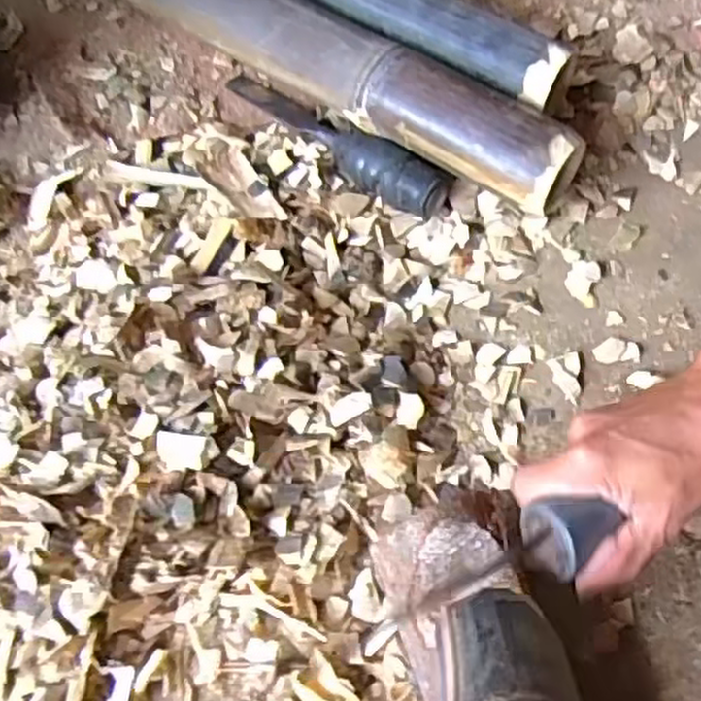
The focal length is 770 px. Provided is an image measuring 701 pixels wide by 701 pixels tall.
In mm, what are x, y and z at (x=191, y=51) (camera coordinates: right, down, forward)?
(-122, -233, 602)

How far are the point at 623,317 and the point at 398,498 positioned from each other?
0.622 feet

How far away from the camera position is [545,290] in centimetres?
50.9

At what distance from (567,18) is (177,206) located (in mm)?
331

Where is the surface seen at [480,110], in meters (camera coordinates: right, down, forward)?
(0.083, -0.155, 0.476)

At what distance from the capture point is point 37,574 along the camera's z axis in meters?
0.461

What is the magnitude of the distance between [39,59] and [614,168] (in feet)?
1.463

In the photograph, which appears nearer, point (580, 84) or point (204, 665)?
point (204, 665)

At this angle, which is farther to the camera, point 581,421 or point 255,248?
point 255,248

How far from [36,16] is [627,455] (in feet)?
1.856

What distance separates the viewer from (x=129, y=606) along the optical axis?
18.09 inches

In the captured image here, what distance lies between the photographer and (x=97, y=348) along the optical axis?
51.0 cm

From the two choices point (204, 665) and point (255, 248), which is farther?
point (255, 248)

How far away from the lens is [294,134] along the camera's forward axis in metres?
0.562

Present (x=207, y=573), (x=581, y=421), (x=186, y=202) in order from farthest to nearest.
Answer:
(x=186, y=202) > (x=207, y=573) > (x=581, y=421)

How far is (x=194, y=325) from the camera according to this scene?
0.502 m

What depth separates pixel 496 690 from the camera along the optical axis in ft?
0.991

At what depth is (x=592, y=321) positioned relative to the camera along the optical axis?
497 millimetres

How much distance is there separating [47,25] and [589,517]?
556mm

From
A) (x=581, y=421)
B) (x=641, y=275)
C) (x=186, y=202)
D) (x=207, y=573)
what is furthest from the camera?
(x=186, y=202)

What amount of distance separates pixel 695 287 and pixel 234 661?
36.8cm

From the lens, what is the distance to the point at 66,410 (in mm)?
491

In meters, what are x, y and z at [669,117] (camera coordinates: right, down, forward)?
(0.234, -0.171, 0.530)
